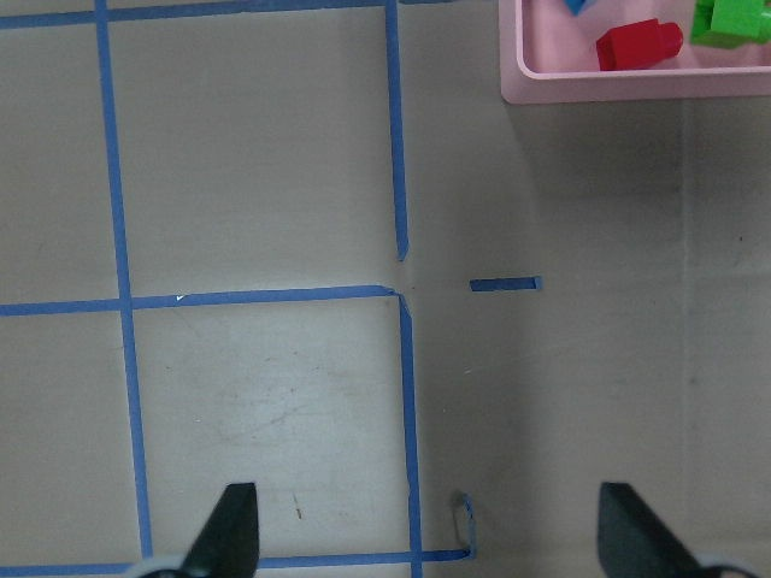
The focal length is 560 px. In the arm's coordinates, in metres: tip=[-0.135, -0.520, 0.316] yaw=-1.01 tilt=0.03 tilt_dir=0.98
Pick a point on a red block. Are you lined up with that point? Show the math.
Red block: at (639, 45)
Going straight down, the gripper lands at: (408, 329)
Offset right in the picture ≈ 0.180 m
Offset up in the picture ≈ 0.226 m
Picture right, in the arm's axes = (cos(yaw), sin(yaw)) = (cos(-1.01), sin(-1.01)) = (0.532, -0.847)
Picture up, in the arm's axes = (-sin(yaw), cos(yaw)) = (0.847, 0.532)
Move = offset right × picture right + offset up × picture up = 0.180 × (0.532, -0.847) + 0.226 × (0.847, 0.532) = (0.287, -0.032) m
Target = tip + move = (-0.135, -0.520) + (0.287, -0.032) = (0.152, -0.552) m
Distance to move = √(0.287² + (-0.032)²) = 0.289 m
Lined up (within 0.02 m)? 0.289 ≥ 0.02, so no
